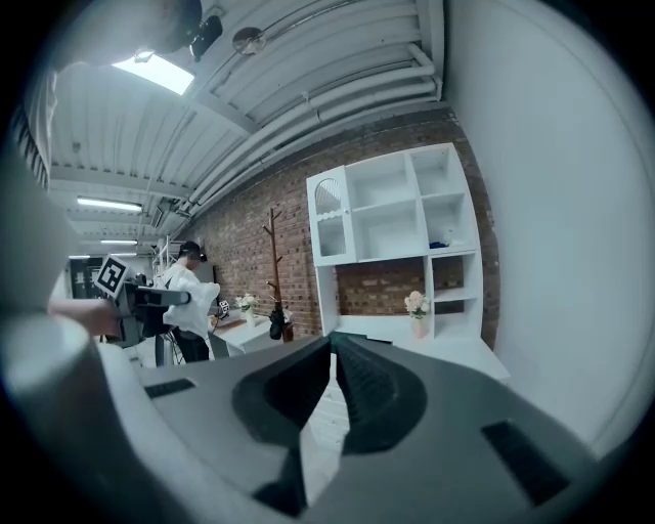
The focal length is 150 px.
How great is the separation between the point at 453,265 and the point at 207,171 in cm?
338.5

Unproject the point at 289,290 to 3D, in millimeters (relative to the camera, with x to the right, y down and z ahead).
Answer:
(-443, 297, 1556)

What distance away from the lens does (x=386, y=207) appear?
885 mm

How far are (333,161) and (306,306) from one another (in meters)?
1.43

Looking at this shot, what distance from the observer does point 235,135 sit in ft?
4.59

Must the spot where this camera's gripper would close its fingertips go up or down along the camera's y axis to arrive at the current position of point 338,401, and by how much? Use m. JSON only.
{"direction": "down", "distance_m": 0.662}

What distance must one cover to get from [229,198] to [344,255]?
2.20 m

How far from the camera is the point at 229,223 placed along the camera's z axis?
6.644 ft

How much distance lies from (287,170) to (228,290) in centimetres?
187.9

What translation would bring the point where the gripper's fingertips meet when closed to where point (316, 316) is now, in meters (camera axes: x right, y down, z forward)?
(-0.137, 0.478, 1.324)

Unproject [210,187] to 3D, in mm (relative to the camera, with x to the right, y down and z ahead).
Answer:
(-1823, -1110, 1837)

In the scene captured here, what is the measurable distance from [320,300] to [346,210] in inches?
24.48

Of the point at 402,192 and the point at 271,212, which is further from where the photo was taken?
the point at 271,212

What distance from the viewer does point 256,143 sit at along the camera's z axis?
4.279 ft

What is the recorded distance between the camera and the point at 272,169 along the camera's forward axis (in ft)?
5.41

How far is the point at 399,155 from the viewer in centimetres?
80.4

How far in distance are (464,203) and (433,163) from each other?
1.241ft

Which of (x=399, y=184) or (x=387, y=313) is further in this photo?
(x=387, y=313)

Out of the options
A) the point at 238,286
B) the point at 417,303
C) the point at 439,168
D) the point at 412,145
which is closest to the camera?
the point at 417,303

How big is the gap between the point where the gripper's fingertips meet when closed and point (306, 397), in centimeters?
4.4

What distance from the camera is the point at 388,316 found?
1.09 meters

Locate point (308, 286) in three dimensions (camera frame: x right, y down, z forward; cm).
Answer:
(-22.2, 23.4, 145.4)

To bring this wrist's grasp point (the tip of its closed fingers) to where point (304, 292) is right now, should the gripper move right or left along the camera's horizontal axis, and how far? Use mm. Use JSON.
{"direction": "left", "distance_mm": 260}

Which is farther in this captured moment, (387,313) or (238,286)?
(238,286)

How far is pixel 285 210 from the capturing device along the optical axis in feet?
5.11

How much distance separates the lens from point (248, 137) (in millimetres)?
1298

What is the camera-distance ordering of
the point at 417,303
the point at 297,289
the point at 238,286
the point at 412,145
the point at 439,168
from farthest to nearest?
the point at 238,286 → the point at 297,289 → the point at 412,145 → the point at 439,168 → the point at 417,303
